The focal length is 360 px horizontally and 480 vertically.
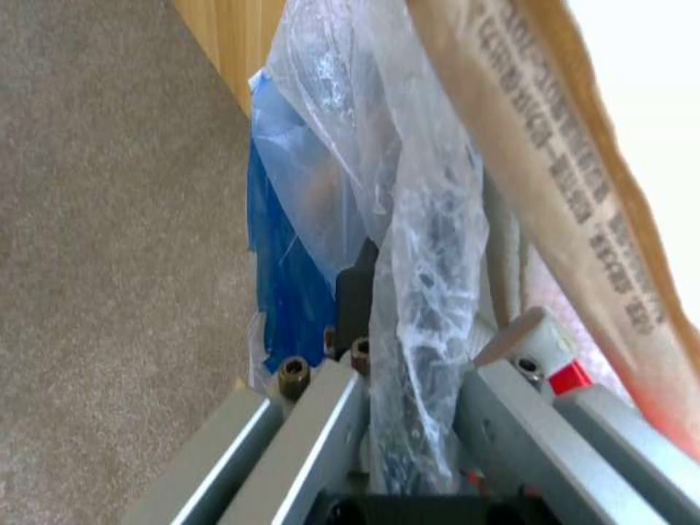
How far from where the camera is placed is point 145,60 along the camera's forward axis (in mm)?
509

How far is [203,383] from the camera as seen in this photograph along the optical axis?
1.383 ft

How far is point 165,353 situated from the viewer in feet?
1.377

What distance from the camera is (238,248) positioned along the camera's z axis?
474 mm

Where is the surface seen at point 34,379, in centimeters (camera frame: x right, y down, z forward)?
(-34.2, 9.4, 38.3)

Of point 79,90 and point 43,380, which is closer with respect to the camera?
point 43,380

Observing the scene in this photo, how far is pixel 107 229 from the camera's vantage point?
1.440ft

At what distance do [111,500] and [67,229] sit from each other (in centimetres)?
24.5

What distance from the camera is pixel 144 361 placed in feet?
1.351

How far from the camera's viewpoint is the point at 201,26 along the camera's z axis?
50.4cm

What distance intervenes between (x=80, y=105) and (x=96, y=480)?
35.9 cm

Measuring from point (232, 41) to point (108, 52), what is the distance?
7.76 inches

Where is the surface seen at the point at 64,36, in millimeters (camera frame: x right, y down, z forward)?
(-397, -240, 491)

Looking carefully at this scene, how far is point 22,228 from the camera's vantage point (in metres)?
0.417

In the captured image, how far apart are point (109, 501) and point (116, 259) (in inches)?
8.06

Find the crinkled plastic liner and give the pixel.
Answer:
(429, 240)
